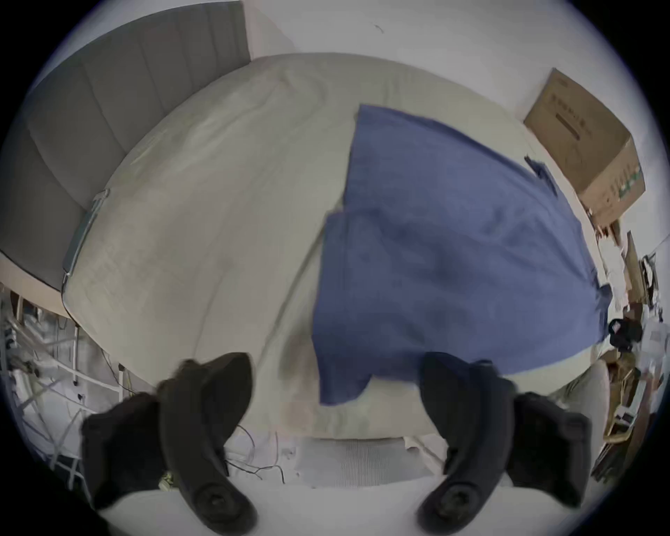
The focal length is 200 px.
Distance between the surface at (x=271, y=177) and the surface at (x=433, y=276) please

Close to 174 mm.

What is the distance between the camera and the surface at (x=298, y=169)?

Looks like 179 mm.

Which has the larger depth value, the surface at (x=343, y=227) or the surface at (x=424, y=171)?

I think the surface at (x=424, y=171).

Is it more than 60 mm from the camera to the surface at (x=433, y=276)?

yes

